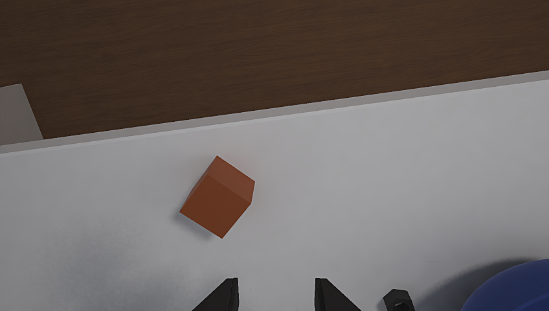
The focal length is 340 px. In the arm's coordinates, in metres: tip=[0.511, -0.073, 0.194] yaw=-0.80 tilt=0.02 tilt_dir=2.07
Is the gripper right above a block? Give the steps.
Block: at (219, 197)
Where the gripper would land: (279, 174)
Offset right in the image ~ -0.035 m
Offset up in the image ~ -0.002 m
Image right, in the arm's axes = (cos(yaw), sin(yaw)) = (cos(-0.80), sin(-0.80)) = (0.697, -0.717)
Image up, in the arm's axes = (-sin(yaw), cos(yaw)) = (0.717, 0.697)
Move = offset right * image right + offset up * image up = -0.035 * (0.697, -0.717) + (-0.002) * (0.717, 0.697) = (-0.026, 0.024) m
New position = tip + move = (0.511, -0.073) + (-0.026, 0.024) = (0.485, -0.049) m
Length of the move = sqrt((-0.026)**2 + 0.024**2) = 0.035 m
Lined up (within 0.02 m)? 0.035 >= 0.02, so no
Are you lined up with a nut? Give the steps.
Nut: at (398, 298)
Where the gripper would land: (279, 174)
Offset right in the image ~ 0.089 m
Offset up in the image ~ -0.095 m
Image right, in the arm's axes = (cos(yaw), sin(yaw)) = (cos(-0.80), sin(-0.80)) = (0.697, -0.717)
Image up, in the arm's axes = (-sin(yaw), cos(yaw)) = (0.717, 0.697)
Move = offset right * image right + offset up * image up = 0.089 * (0.697, -0.717) + (-0.095) * (0.717, 0.697) = (-0.006, -0.130) m
New position = tip + move = (0.511, -0.073) + (-0.006, -0.130) = (0.505, -0.203) m
Length of the move = sqrt((-0.006)**2 + (-0.130)**2) = 0.130 m
Lined up (within 0.02 m)? 0.130 >= 0.02, so no
